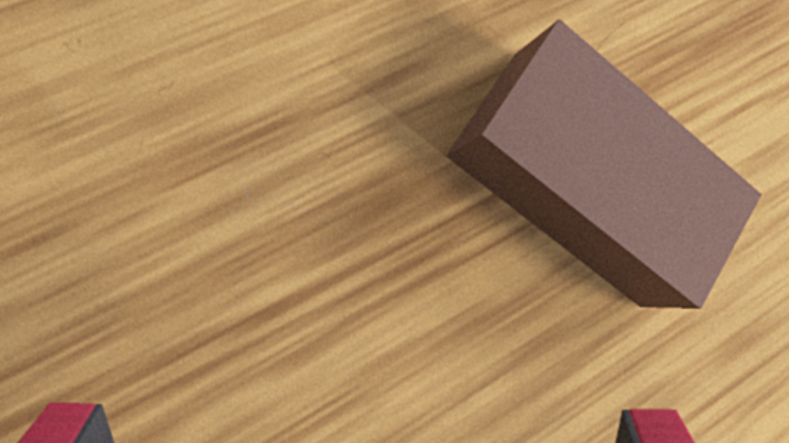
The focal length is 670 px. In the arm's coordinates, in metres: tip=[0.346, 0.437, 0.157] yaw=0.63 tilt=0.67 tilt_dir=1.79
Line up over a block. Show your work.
Block: at (606, 172)
Where the gripper would land if lowered vertically: (308, 381)
Offset right in the image ~ 0.071 m
Offset up in the image ~ 0.053 m
Image right, in the arm's axes = (cos(yaw), sin(yaw)) = (cos(0.63), sin(0.63)) = (0.808, 0.589)
Image up, in the arm's axes = (-sin(yaw), cos(yaw)) = (-0.589, 0.808)
Move = offset right * image right + offset up * image up = 0.071 * (0.808, 0.589) + 0.053 * (-0.589, 0.808) = (0.026, 0.085) m
Target = tip + move = (0.346, 0.437) + (0.026, 0.085) = (0.372, 0.522) m
Length of the move = sqrt(0.026**2 + 0.085**2) = 0.089 m
Lined up before moving (within 0.02 m)? 0.089 >= 0.02, so no
